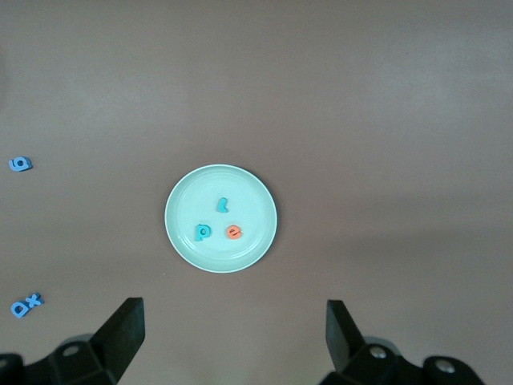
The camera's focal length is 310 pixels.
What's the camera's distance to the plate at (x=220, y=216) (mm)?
Around 569 mm
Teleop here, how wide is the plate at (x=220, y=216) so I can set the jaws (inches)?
Around 7.9 in
